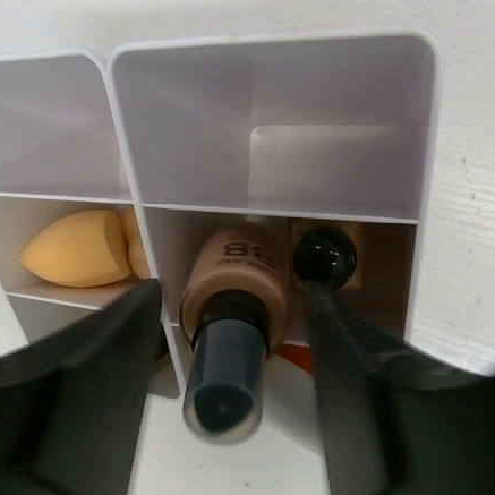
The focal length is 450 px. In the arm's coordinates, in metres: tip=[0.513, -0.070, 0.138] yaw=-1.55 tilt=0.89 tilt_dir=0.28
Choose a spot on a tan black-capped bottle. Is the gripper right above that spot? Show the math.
Tan black-capped bottle: at (232, 305)
Where the gripper would land: (232, 289)
Gap right in the picture ≈ 0.006 m
Gap up in the picture ≈ -0.002 m
Picture right, in the arm's axes = (cos(yaw), sin(yaw)) = (cos(-1.55), sin(-1.55)) = (0.021, -1.000)
Picture up, in the arm's axes = (-sin(yaw), cos(yaw)) = (1.000, 0.021)
Move = gap right × picture right + gap up × picture up = 0.006 × (0.021, -1.000) + (-0.002) × (1.000, 0.021) = (-0.002, -0.006) m
Goal = tip + move = (0.513, -0.070) + (-0.002, -0.006) = (0.511, -0.076) m
Distance to move = √((-0.002)² + (-0.006)²) = 0.006 m
Lined up (within 0.02 m)? 0.006 < 0.02, so yes
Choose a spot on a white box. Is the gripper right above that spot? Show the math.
White box: at (269, 88)
Where the gripper would land: (232, 289)
Gap right in the picture ≈ 0.004 m
Gap up in the picture ≈ 0.075 m
Picture right, in the arm's axes = (cos(yaw), sin(yaw)) = (cos(-1.55), sin(-1.55)) = (0.021, -1.000)
Picture up, in the arm's axes = (-sin(yaw), cos(yaw)) = (1.000, 0.021)
Move = gap right × picture right + gap up × picture up = 0.004 × (0.021, -1.000) + 0.075 × (1.000, 0.021) = (0.075, -0.002) m
Goal = tip + move = (0.513, -0.070) + (0.075, -0.002) = (0.588, -0.072) m
Distance to move = √(0.075² + (-0.002)²) = 0.075 m
Lined up (within 0.02 m)? 0.075 ≥ 0.02, so no
